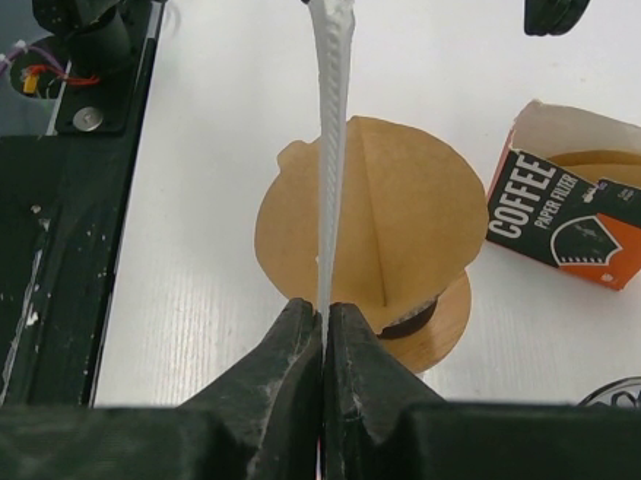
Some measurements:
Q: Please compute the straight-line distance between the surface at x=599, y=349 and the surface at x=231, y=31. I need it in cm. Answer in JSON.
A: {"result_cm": 49.5}
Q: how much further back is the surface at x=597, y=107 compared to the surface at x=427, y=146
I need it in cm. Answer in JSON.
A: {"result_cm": 30.5}
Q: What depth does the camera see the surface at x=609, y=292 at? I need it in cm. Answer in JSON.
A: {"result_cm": 48.6}
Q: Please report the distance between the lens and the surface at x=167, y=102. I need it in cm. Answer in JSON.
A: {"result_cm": 59.6}
